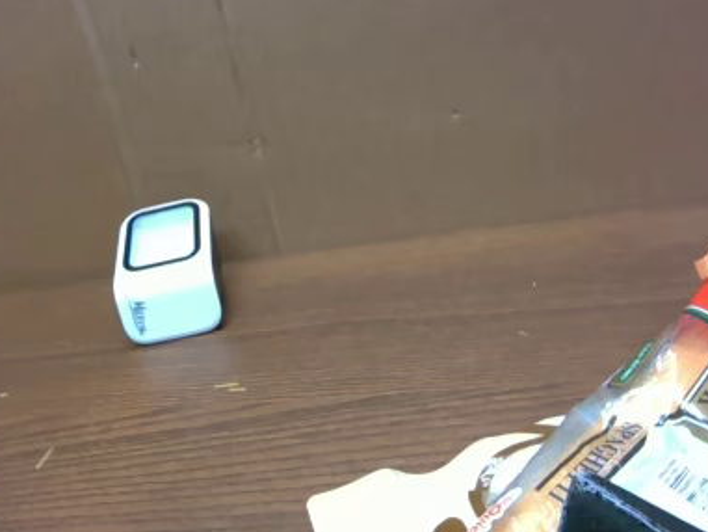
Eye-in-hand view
Between the point at <47, 58> and the point at <316, 529>, the object deeper in the scene is the point at <47, 58>.
Measured in 3D, the distance from the point at <563, 462> to the point at <316, 529> is 4.6 inches.
The depth at the point at <563, 462> is 9.6 inches.
Checking the point at <238, 371> against the point at <205, 523>, the one with less depth is the point at <205, 523>.
